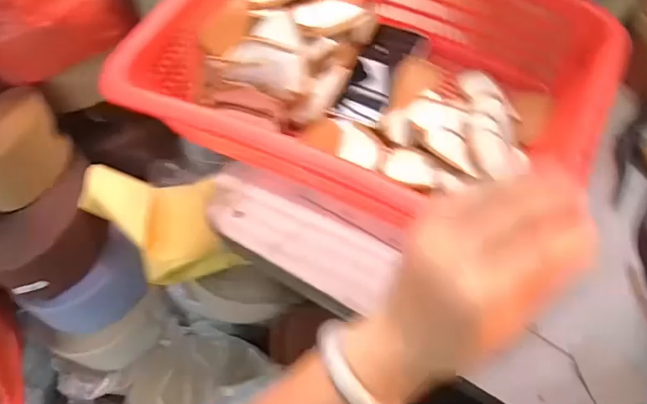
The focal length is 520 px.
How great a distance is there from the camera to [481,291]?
0.793 ft

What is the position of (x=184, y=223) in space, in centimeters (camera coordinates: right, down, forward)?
(-17.5, 2.3, 64.4)

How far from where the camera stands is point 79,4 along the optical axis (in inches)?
23.83

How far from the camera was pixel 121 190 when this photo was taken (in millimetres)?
638

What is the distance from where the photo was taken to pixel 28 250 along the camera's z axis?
2.211ft

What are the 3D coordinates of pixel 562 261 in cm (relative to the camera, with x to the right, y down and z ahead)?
(12.8, 2.7, 25.7)

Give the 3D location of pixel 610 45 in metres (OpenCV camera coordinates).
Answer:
(0.250, -0.158, 0.403)

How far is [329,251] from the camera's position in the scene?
0.46 m

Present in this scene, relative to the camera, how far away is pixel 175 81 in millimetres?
500

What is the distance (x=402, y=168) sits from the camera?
474 millimetres

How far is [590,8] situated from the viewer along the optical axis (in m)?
0.42

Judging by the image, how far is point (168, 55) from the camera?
48.8cm
